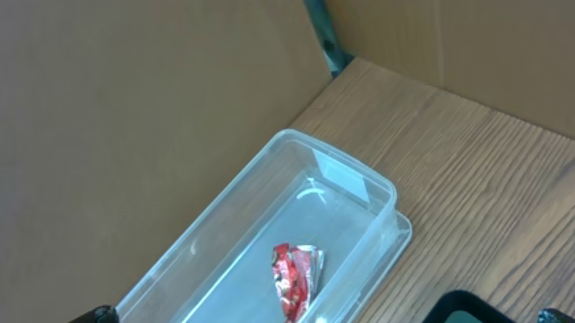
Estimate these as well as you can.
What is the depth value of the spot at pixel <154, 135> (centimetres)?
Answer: about 54.8 cm
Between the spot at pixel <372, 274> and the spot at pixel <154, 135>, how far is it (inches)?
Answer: about 12.5 in
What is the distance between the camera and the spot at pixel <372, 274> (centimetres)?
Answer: about 49.5 cm
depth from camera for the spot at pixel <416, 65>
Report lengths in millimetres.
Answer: about 638 mm
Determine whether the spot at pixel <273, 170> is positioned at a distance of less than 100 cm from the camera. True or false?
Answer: true
